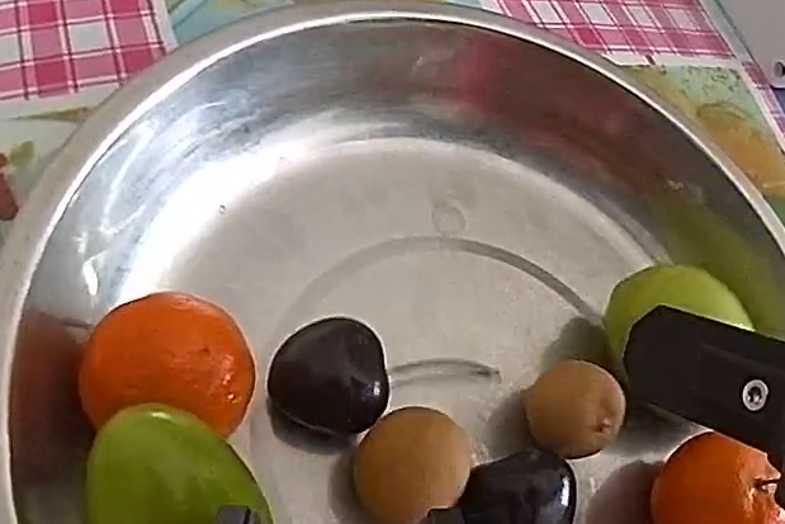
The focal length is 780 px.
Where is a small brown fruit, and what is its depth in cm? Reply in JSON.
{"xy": [411, 470], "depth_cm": 17.2}
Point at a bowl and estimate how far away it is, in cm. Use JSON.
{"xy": [445, 178], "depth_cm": 22.9}
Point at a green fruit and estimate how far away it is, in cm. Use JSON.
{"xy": [157, 481], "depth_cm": 13.3}
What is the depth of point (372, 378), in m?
0.180
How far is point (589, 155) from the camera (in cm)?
23.6
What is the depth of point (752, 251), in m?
0.222
